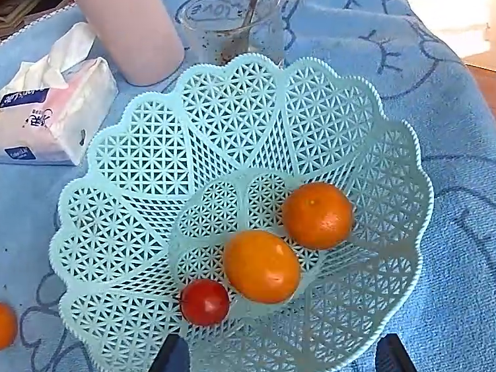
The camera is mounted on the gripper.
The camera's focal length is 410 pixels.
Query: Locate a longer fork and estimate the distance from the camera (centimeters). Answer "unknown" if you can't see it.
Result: unknown
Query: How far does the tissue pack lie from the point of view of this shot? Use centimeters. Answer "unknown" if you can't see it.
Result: Estimated at 28.3 cm.
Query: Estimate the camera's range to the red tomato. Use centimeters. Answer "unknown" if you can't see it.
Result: Close to 22.0 cm.
